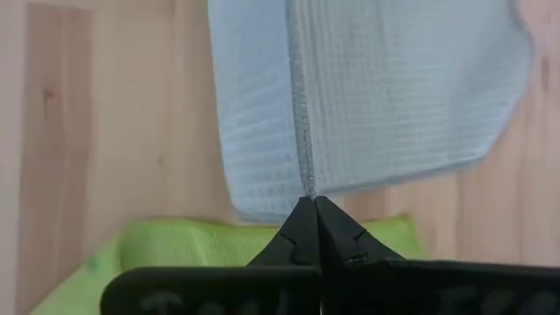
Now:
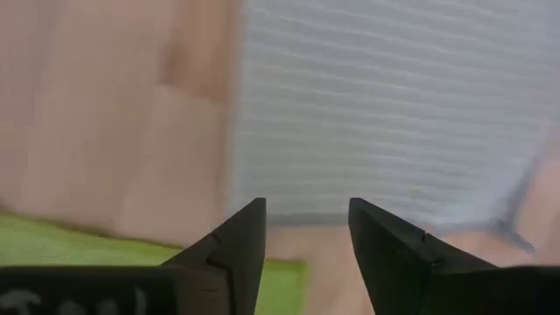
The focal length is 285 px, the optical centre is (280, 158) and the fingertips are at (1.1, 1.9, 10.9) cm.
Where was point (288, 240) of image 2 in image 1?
[394, 197]
